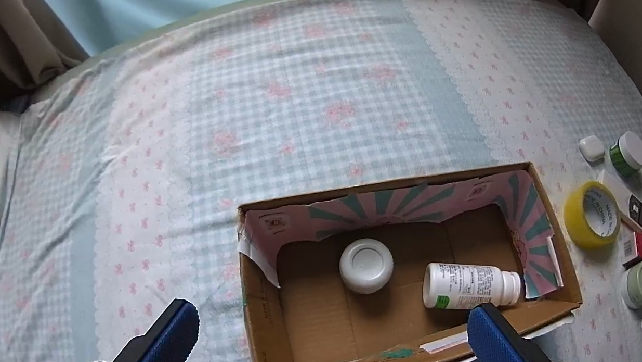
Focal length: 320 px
**If a cursor moved straight across the picture from right to left, would it pass the white pill bottle at x=470, y=286 before the white jar?**
Yes

**In an upside-down mirrored copy of this picture, flipped only top to bottom, which half holds the part of the white earbud case at x=592, y=148: left or right?**
Right

**Which direction would be a mistaken instruction for sliding from the white jar over to the white pill bottle at x=470, y=286 in this image, right or left?**
Left

